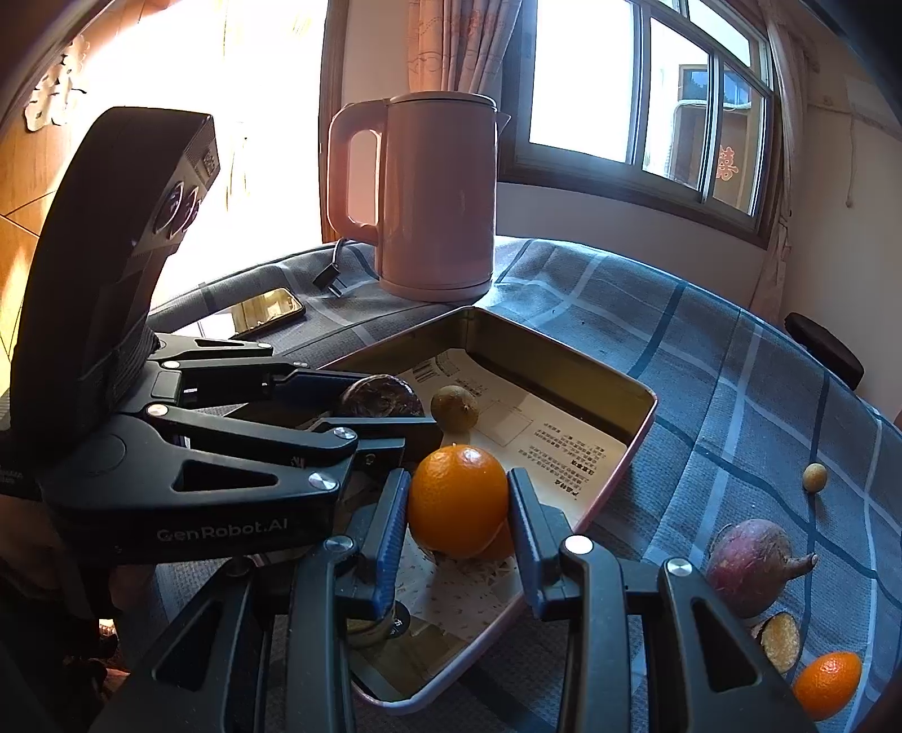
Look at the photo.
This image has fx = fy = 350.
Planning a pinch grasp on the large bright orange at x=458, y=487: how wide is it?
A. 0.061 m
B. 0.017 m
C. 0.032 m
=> C.
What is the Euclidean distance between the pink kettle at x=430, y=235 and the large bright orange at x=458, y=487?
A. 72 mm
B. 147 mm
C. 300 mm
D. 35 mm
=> C.
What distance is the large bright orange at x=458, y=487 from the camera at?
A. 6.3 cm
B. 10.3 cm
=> B.
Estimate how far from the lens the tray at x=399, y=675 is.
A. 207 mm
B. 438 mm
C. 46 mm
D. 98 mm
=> D.
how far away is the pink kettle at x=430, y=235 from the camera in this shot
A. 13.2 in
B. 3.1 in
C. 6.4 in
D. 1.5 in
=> A.
